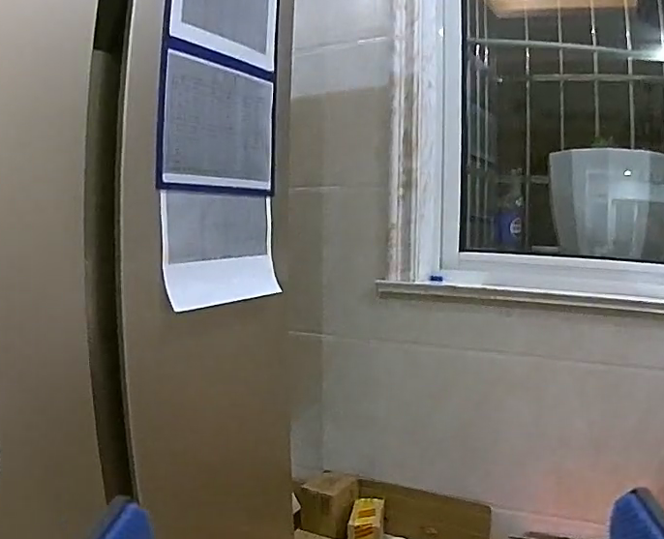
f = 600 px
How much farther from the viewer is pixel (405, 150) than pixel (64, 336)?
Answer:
0.73 m.
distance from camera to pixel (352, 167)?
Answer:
1.53 m.
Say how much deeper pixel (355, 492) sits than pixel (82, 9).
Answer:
0.77 m.
